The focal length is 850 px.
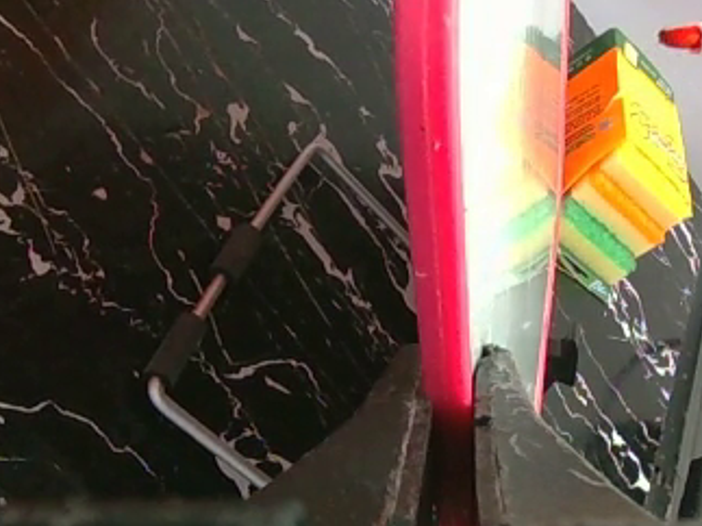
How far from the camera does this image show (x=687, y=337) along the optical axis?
22.97 inches

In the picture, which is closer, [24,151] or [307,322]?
[24,151]

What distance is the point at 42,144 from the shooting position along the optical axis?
28.7cm

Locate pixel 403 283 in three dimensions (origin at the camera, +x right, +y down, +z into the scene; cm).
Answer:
(2.4, 0.9, 38.4)

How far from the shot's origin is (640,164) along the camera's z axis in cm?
46.3

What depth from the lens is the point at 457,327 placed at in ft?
0.346

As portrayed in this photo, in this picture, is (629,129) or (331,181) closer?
(331,181)

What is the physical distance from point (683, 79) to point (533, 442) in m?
0.750

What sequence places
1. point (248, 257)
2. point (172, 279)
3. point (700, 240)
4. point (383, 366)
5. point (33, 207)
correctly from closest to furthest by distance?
point (33, 207)
point (172, 279)
point (248, 257)
point (383, 366)
point (700, 240)

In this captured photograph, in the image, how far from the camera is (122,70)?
0.324 m

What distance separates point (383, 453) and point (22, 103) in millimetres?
231

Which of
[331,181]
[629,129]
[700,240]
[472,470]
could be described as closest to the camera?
[472,470]

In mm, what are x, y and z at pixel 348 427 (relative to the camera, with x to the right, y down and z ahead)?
(0, 20, 107)

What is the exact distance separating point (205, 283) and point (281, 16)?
16.1 centimetres

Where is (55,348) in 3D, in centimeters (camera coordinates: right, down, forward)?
(-8.5, 2.5, 25.8)

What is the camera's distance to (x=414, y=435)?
0.346 feet

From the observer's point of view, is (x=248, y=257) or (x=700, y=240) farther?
(x=700, y=240)

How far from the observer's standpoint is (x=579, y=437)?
428 mm

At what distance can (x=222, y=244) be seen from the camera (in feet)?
1.053

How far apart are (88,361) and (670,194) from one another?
347 millimetres

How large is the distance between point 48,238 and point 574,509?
0.226m

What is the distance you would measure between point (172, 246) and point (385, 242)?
4.48 inches

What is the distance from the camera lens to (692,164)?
0.799 m
